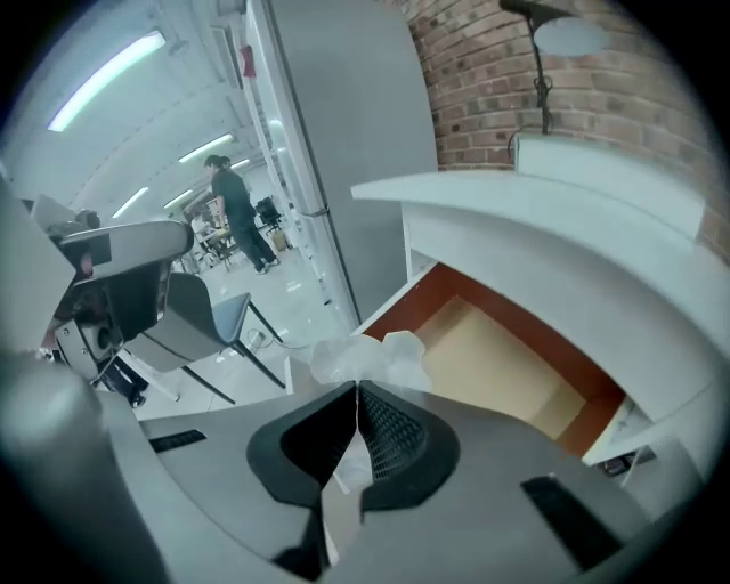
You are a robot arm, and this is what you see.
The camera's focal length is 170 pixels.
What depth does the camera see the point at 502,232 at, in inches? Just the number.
4.1
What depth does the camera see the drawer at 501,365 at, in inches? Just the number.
8.0
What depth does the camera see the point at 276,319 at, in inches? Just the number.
52.8
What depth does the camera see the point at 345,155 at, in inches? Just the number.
16.8
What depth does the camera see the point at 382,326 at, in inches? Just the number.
10.4
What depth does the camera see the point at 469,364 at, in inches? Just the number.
8.9
